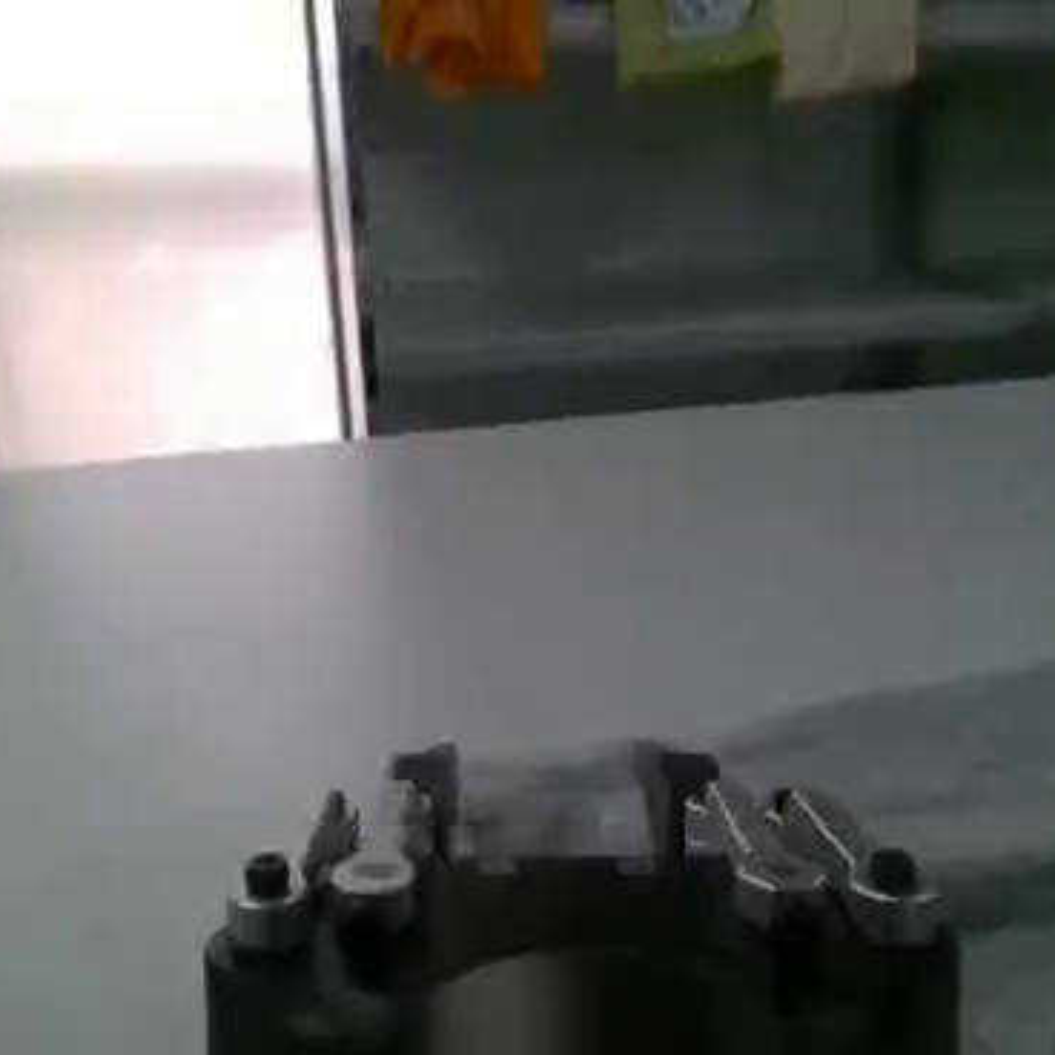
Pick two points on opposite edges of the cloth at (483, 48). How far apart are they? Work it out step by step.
Physical span ≈ 17.8 cm
Endpoints: (382, 48), (546, 48)
Span in the image = 546 - 382 = 164 px
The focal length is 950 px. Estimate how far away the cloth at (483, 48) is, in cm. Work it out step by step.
Depth = focal length × physical span / span in the image = 950 × 17.8 / 164 = 103.1 cm
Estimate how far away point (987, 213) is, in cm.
141.8
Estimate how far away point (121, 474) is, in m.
0.558
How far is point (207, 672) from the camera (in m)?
0.353
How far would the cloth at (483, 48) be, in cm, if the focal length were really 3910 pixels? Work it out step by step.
Depth = focal length × physical span / span in the image = 3910 × 17.8 / 164 = 424.4 cm
